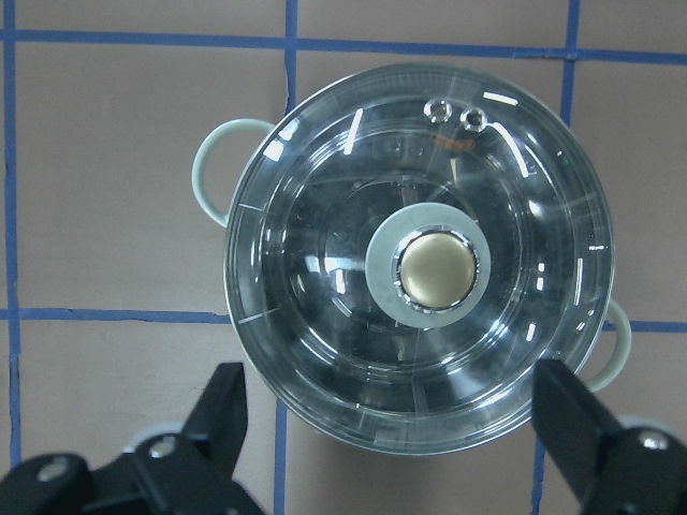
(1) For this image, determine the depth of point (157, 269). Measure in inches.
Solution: 17.3 inches
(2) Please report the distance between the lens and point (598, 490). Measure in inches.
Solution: 3.2 inches
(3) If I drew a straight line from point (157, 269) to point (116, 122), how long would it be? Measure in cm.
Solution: 13.0 centimetres
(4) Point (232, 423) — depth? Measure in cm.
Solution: 12.8 centimetres
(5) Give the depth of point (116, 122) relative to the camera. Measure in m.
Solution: 0.428 metres
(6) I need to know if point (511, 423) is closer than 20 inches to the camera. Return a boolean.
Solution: true
